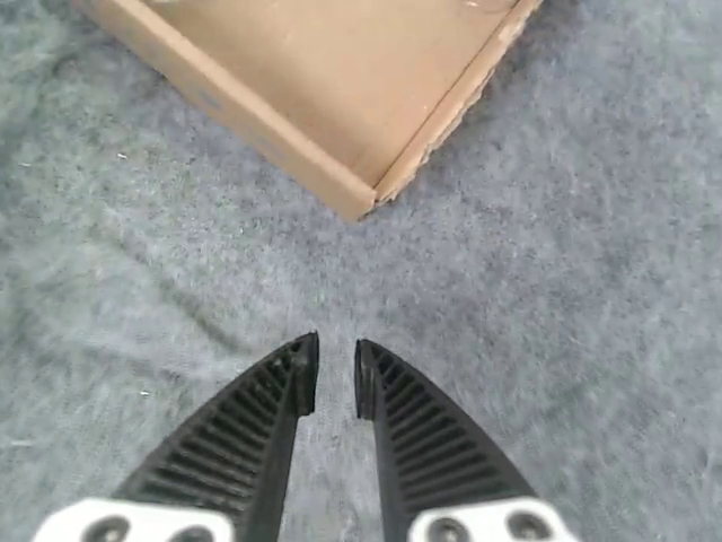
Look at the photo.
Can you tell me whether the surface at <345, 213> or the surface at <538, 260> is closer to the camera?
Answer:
The surface at <345, 213>, by the look of it.
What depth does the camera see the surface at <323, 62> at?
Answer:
20.3 cm or so.
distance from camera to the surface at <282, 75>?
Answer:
Looks like 20.0 cm.
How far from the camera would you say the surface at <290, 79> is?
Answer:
It's roughly 20.0 cm from the lens.
